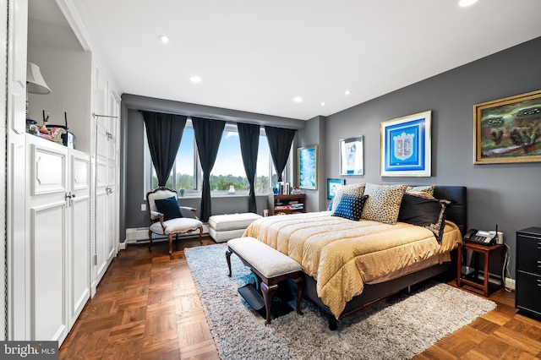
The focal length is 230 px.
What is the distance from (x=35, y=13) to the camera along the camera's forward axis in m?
1.73

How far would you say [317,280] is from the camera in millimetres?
1803

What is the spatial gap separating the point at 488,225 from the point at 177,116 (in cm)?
496

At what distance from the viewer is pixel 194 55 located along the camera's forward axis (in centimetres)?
259

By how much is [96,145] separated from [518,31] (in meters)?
4.32

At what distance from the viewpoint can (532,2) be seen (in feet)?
5.89

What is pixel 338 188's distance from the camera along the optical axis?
3.65 meters

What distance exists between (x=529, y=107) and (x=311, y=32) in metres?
2.32

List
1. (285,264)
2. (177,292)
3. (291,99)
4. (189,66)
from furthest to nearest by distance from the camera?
(291,99) > (189,66) > (177,292) > (285,264)

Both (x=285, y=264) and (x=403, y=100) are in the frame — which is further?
(x=403, y=100)

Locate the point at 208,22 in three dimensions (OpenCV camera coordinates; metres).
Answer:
(-0.56, -1.42, 2.05)

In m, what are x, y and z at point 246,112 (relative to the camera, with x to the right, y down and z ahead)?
(-0.49, -1.38, 4.67)

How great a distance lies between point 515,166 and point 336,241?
85.1 inches

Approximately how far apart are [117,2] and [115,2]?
1cm

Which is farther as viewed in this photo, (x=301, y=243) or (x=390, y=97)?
(x=390, y=97)

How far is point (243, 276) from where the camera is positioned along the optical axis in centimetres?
274

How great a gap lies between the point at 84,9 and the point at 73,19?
16 cm

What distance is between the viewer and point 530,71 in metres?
2.31

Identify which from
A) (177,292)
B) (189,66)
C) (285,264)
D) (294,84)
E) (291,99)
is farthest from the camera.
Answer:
(291,99)

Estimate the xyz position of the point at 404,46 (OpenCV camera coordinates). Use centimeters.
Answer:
(141, -140, 240)

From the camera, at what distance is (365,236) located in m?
2.12

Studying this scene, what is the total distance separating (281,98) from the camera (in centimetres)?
394

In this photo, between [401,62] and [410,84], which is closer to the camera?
[401,62]
